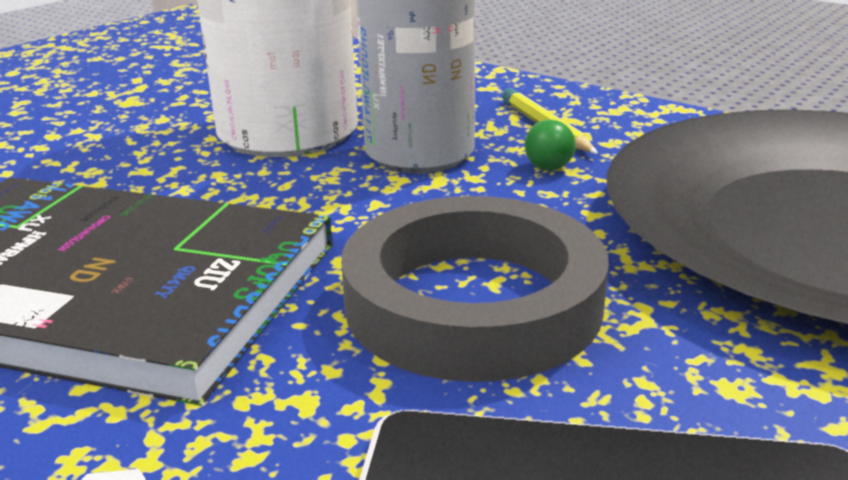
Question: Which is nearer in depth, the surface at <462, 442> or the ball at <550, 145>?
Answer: the surface at <462, 442>

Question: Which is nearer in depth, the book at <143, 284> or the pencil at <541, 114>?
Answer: the book

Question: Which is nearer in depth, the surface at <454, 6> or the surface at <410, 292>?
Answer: the surface at <410, 292>

